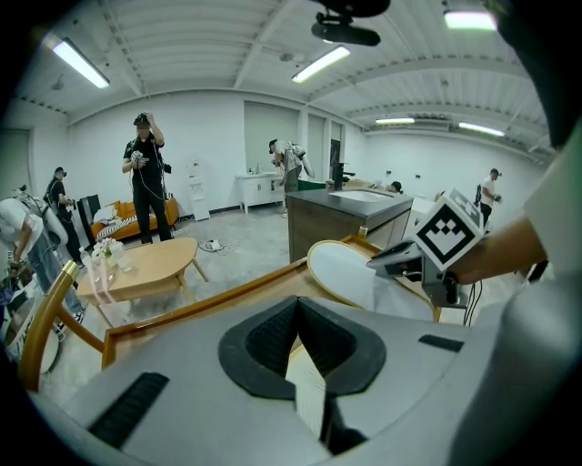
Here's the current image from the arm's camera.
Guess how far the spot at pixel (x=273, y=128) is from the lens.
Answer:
2.80 meters
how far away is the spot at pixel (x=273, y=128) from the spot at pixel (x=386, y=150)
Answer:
3.84 meters
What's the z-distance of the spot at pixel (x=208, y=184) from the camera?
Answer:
2.47 meters
